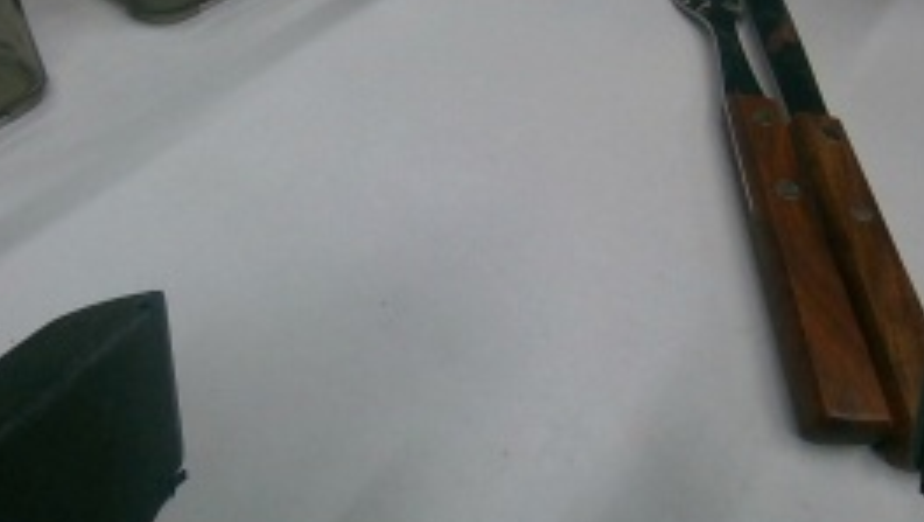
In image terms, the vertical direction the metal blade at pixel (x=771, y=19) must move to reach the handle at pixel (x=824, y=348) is down.
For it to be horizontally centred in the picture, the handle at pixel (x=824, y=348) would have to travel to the left.
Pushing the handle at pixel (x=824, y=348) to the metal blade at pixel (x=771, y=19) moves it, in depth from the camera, farther
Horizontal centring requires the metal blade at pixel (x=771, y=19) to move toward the left.
